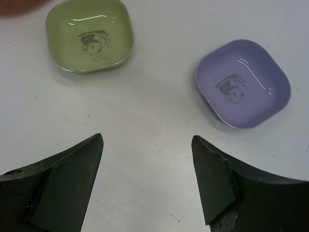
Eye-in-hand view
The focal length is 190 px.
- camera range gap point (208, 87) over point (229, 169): 26.0 centimetres.
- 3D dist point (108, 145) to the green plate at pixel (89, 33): 21.5 centimetres.
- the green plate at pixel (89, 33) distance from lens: 35.6 centimetres.
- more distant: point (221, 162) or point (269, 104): Point (269, 104).
